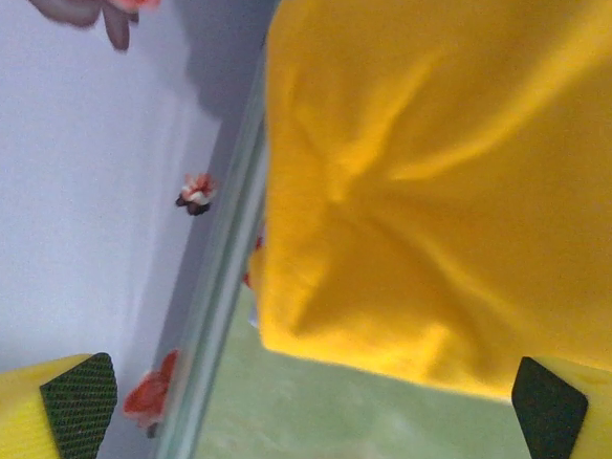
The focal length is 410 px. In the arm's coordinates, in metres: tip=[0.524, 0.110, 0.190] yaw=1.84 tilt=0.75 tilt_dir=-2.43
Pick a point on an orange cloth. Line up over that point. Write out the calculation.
Orange cloth: pixel (455, 117)
Where the gripper would land: (388, 322)
Error right in the image ≈ 0.031 m
Error up in the image ≈ 0.086 m
Image right, in the arm's axes = (cos(yaw), sin(yaw)) = (cos(1.84), sin(1.84)) = (-0.266, 0.964)
Image up, in the arm's axes = (-sin(yaw), cos(yaw)) = (-0.964, -0.266)
Move = error right · image right + error up · image up = 0.031 · (-0.266, 0.964) + 0.086 · (-0.964, -0.266) = (-0.091, 0.007) m
Target = tip + move = (0.524, 0.110) + (-0.091, 0.007) = (0.433, 0.117) m
Distance to move = √((-0.091)² + 0.007²) = 0.091 m
Lined up to begin with (within 0.02 m)? 0.091 ≥ 0.02, so no
